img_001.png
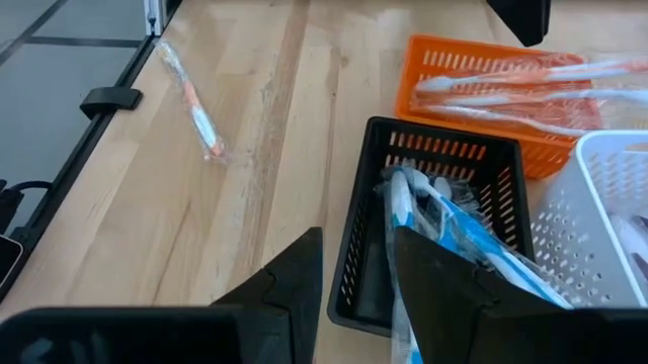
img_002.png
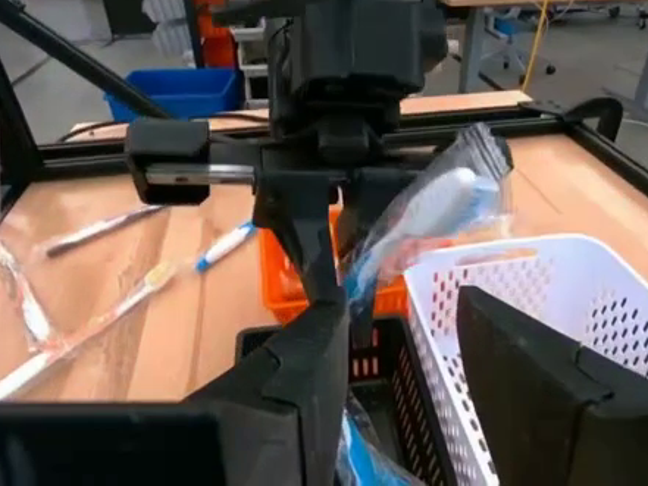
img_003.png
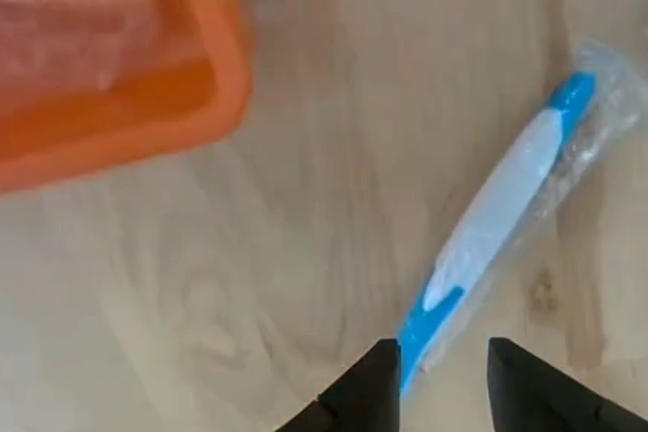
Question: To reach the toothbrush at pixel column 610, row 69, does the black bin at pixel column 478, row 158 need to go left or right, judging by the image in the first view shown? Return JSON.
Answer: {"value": "right"}

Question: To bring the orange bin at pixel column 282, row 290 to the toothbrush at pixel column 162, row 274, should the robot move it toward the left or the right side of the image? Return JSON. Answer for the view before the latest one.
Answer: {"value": "left"}

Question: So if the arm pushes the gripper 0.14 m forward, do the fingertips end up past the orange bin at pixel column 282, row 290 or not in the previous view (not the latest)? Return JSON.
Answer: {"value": false}

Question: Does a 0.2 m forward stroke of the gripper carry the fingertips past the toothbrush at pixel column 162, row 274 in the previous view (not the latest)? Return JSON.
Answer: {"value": false}

